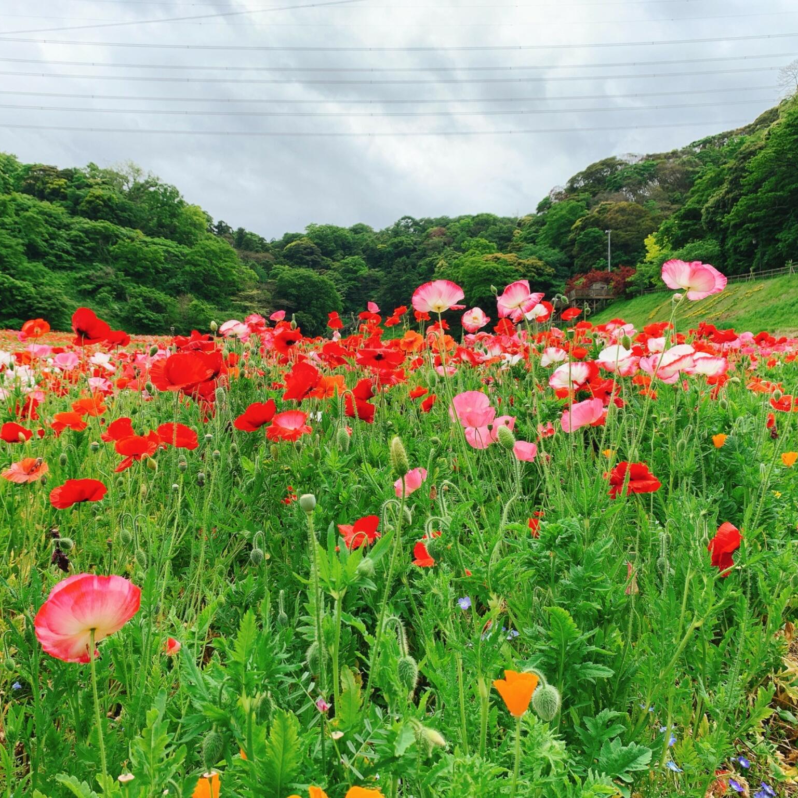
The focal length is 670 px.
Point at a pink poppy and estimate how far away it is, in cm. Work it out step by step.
Position in the image: (84, 614)
Edge pixels: (38, 641), (134, 584)
Size in the image = √((134 − 38)² + (641 − 584)²) = 112 px
Real size ≈ 7.2 cm
Distance = focal length × real size / size in the image = 670 × 7.2 / 112 = 43.1 cm
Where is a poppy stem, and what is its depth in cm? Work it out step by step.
Position in the image: (97, 702)
Edge pixels: (91, 629), (104, 774)
Size in the image = √((104 − 91)² + (774 − 629)²) = 146 px
Real size ≈ 8.9 cm
Distance = focal length × real size / size in the image = 670 × 8.9 / 146 = 40.8 cm
